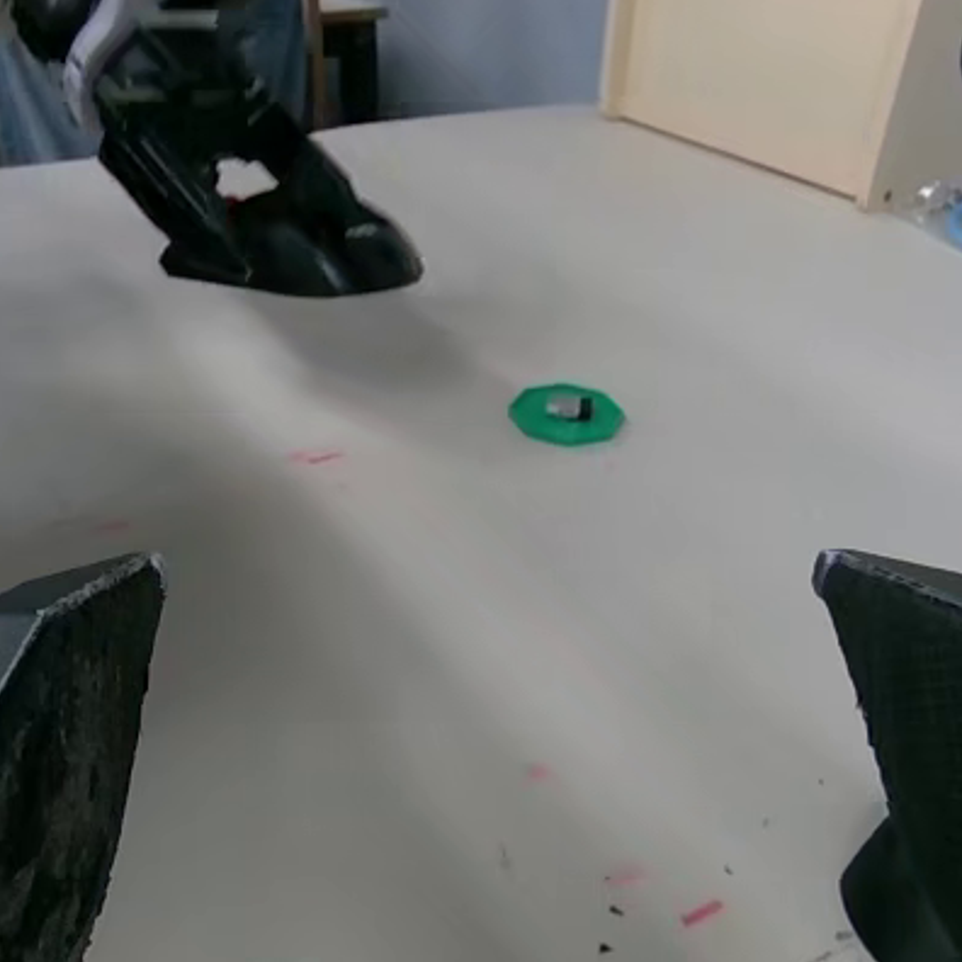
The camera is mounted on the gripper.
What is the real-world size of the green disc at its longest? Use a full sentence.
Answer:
The estimated length of the green disc is 1.8 inches.
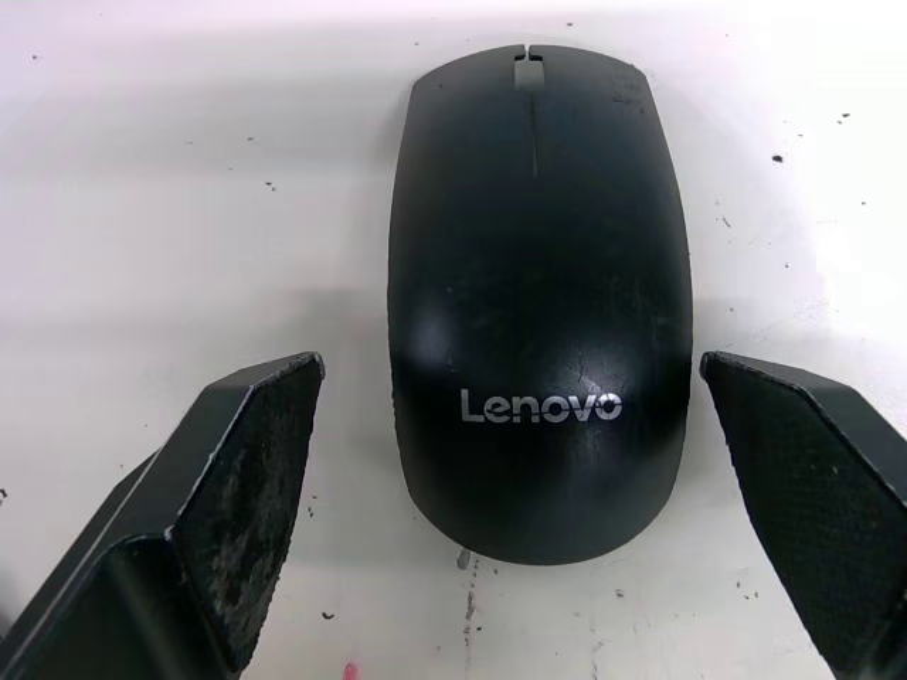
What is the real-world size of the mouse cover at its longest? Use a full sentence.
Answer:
The estimated length of the mouse cover is 4.2 inches.
